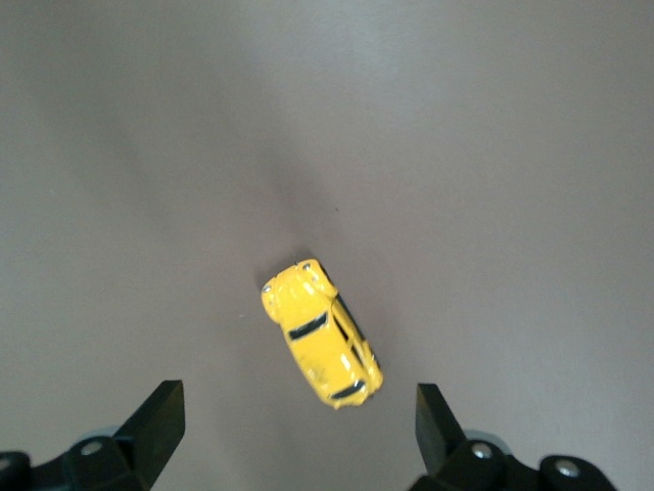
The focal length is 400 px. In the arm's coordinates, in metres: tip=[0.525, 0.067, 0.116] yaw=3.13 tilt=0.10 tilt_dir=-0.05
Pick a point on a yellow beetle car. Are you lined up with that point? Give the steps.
Yellow beetle car: at (328, 345)
Spot straight below the gripper: (323, 329)
Error right in the image ≈ 0.003 m
Error up in the image ≈ -0.010 m
Image right, in the arm's axes = (cos(yaw), sin(yaw)) = (cos(3.13), sin(3.13)) = (-1.000, 0.012)
Image up, in the arm's axes = (-sin(yaw), cos(yaw)) = (-0.012, -1.000)
Move = error right * image right + error up * image up = 0.003 * (-1.000, 0.012) + (-0.010) * (-0.012, -1.000) = (-0.003, 0.010) m
Target = tip + move = (0.525, 0.067) + (-0.003, 0.010) = (0.522, 0.077) m
Distance to move = sqrt((-0.003)^2 + 0.010^2) = 0.010 m
Lined up (within 0.02 m)? 0.010 < 0.02, so yes
